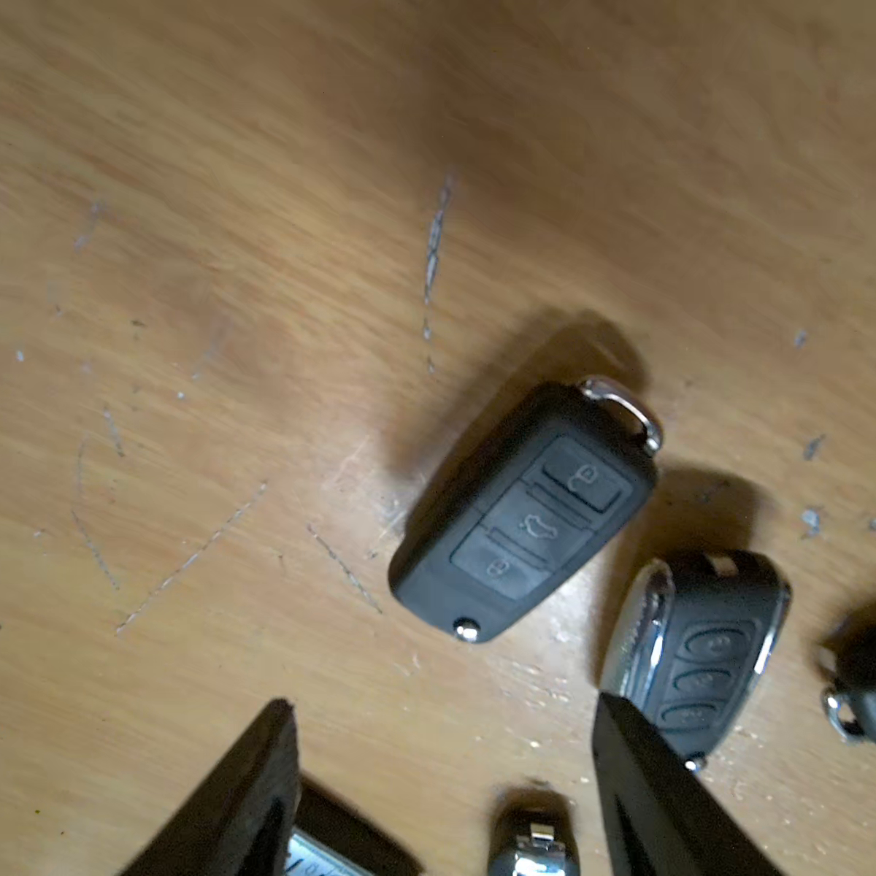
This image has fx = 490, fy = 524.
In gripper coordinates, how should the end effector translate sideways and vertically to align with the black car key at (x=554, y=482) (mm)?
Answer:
It's 24 mm to the right and 36 mm up in the gripper's frame.
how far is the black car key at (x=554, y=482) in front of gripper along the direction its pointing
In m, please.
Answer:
Around 0.024 m forward.
